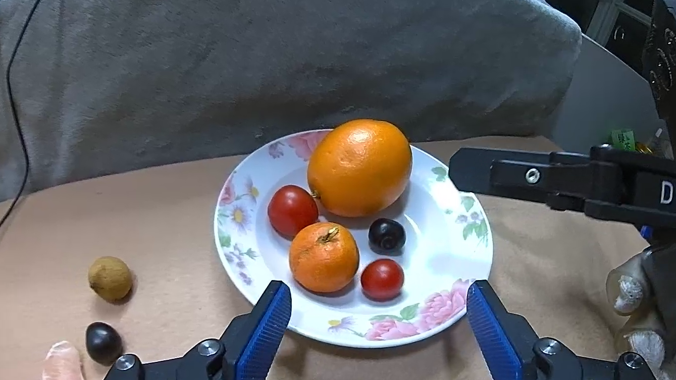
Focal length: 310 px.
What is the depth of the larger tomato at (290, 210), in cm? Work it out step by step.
Physical span ≈ 3.2 cm
Endpoints: (270, 225), (311, 195)
Span in pixels = √((311 - 270)² + (225 - 195)²) = 51 px
Distance = focal length × physical span / span in pixels = 310 × 3.2 / 51 = 19.5 cm
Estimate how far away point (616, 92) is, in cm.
44.0
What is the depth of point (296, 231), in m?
0.190
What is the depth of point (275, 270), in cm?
16.8
